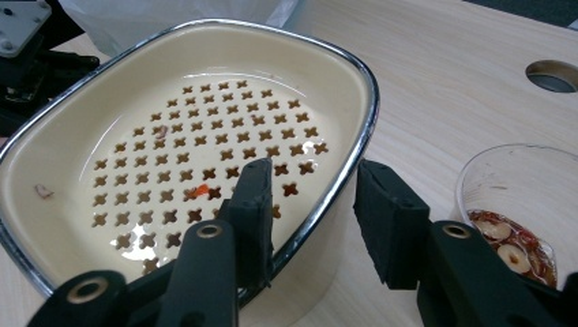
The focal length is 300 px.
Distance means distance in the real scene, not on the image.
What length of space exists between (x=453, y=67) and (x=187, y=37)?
270 millimetres

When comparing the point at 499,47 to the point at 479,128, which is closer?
the point at 479,128

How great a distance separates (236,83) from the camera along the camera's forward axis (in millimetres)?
174

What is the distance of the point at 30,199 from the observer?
0.358ft

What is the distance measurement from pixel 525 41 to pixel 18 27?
1.502 feet

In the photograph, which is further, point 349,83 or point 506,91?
point 506,91

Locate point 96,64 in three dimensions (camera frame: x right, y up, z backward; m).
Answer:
(-0.186, 0.095, -0.283)

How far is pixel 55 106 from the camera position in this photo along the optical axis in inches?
5.66

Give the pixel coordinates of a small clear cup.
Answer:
[517,205]

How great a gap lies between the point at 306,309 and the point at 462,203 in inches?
4.61

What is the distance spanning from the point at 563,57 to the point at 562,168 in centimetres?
24.6

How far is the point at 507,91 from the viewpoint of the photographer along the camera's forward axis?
27.9 cm

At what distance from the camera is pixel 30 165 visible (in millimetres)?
132

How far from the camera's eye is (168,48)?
0.17 metres

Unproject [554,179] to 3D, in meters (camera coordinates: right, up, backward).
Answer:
(0.126, -0.008, -0.140)

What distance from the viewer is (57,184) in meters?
0.13

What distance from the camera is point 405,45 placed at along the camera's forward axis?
1.113ft

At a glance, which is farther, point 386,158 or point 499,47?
point 499,47
